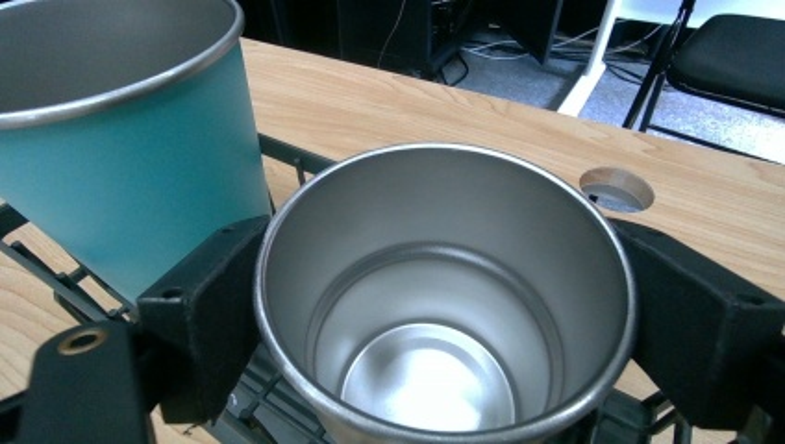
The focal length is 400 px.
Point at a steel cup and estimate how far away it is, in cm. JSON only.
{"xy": [445, 296], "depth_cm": 13.0}
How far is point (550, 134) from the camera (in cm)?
34.1
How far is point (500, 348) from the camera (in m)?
0.123
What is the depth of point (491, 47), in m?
1.896
